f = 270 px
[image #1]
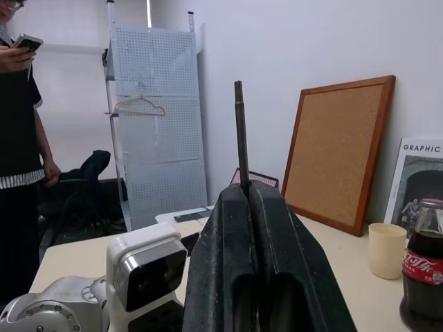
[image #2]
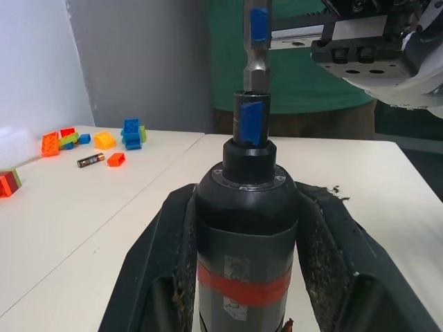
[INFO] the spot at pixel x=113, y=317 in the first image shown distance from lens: 193 mm
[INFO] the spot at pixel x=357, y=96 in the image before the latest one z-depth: 736 mm
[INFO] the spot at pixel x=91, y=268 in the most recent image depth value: 265 mm
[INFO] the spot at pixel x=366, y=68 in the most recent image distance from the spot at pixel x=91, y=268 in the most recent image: 279 mm
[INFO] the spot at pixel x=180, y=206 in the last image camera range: 78 mm
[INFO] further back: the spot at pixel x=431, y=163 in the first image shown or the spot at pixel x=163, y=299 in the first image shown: The spot at pixel x=431, y=163 in the first image shown
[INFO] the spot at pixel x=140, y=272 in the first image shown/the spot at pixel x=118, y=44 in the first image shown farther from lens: The spot at pixel x=118, y=44 in the first image shown
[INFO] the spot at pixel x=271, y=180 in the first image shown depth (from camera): 1123 mm
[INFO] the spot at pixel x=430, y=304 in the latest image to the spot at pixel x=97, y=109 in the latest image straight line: 903 mm
